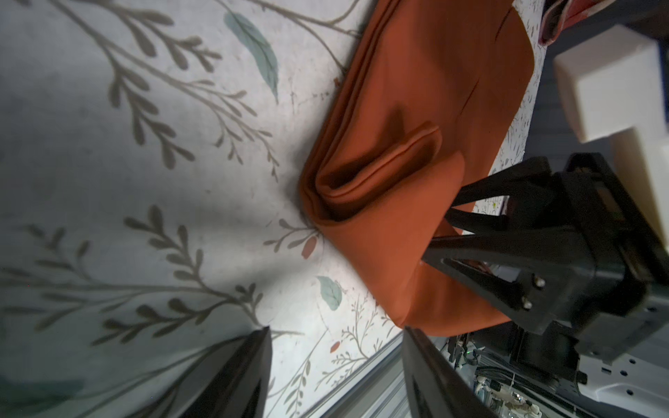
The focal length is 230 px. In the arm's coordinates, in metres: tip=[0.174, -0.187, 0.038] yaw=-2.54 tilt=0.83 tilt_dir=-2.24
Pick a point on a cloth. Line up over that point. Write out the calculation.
Cloth: pixel (428, 102)
Spot straight below the gripper: (294, 311)
Offset right in the image ≈ 0.107 m
Offset up in the image ≈ 0.098 m
Image right, in the arm's axes = (cos(yaw), sin(yaw)) = (cos(-2.54), sin(-2.54)) = (-0.824, -0.566)
Image up, in the arm's axes = (-sin(yaw), cos(yaw)) = (0.566, -0.824)
Move = offset right · image right + offset up · image up = 0.107 · (-0.824, -0.566) + 0.098 · (0.566, -0.824) = (-0.033, -0.141) m
New position = tip + move = (0.174, -0.187) + (-0.033, -0.141) = (0.141, -0.328) m
Distance to move = √((-0.033)² + (-0.141)²) = 0.145 m
Lined up before moving (within 0.02 m)? 0.145 ≥ 0.02, so no
